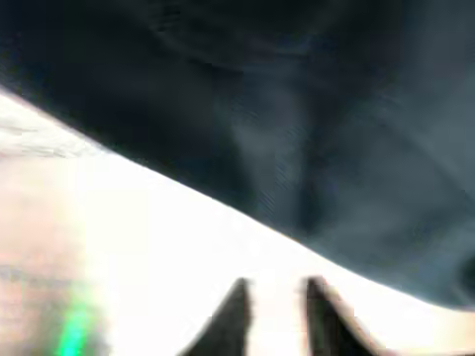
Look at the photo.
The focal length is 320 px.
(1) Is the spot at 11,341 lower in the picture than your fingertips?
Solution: Yes.
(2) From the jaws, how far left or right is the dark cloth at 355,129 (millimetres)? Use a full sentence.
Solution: The TCP must translate sideways to align with the dark cloth at 355,129, by 24 mm to the right.
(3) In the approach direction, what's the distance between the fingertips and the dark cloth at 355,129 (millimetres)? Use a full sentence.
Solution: The along-axis distance from the fingertips to the dark cloth at 355,129 works out to 20 mm.
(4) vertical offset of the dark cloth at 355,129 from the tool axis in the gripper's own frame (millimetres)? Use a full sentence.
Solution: In the tool frame, the up-or-down offset from the tool line to the dark cloth at 355,129 is 44 mm up.
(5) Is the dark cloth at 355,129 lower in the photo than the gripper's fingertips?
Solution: No.
